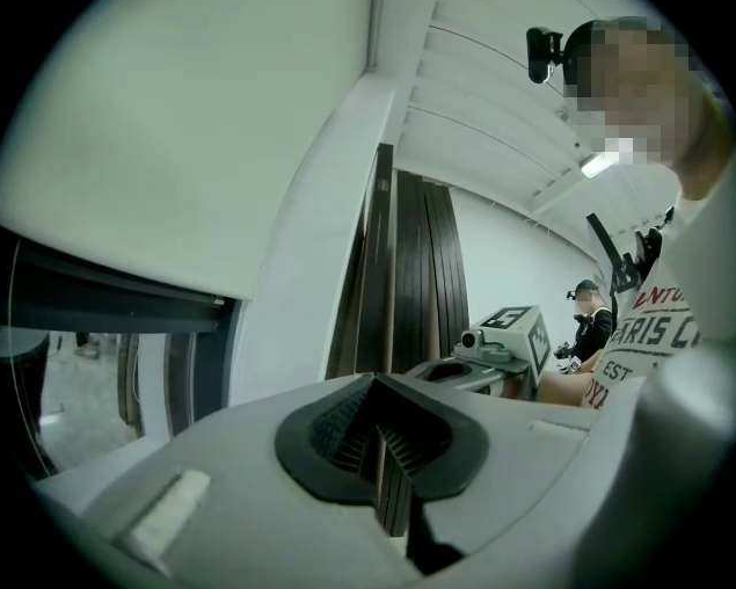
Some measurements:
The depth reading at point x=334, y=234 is 450 mm.
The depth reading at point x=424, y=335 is 588 mm.
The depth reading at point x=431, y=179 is 1614 mm.
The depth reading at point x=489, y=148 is 1197 mm.
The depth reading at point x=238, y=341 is 392 mm.
